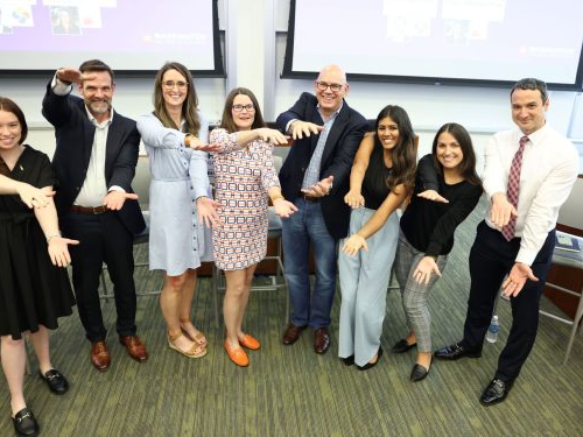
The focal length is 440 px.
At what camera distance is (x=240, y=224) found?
7.37ft

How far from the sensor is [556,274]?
3.24m

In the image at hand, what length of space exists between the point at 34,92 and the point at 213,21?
1996 mm

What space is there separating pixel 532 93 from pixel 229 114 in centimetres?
139

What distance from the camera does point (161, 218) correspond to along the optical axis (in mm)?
2267

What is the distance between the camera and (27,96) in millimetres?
4622

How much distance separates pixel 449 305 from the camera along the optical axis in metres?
3.25

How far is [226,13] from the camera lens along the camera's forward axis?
15.0 feet

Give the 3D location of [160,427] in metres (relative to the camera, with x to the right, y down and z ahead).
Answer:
(-0.63, 1.01, 2.14)

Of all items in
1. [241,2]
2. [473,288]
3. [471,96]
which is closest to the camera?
[473,288]

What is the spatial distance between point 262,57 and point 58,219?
3.15m

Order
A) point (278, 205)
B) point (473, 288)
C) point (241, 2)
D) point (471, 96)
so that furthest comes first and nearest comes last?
1. point (471, 96)
2. point (241, 2)
3. point (473, 288)
4. point (278, 205)

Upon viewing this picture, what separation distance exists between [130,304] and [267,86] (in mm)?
3184

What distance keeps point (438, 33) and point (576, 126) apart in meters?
2.43

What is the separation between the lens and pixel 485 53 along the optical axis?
5065mm

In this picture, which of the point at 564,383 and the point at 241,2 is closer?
the point at 564,383

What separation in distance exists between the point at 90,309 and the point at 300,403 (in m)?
1.25

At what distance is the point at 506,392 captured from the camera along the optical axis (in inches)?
91.9

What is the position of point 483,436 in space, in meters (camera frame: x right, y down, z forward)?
(0.94, 1.07, 2.10)

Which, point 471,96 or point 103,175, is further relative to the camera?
point 471,96

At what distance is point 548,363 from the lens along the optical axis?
104 inches

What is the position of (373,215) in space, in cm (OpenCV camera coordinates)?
(42, -2, 222)
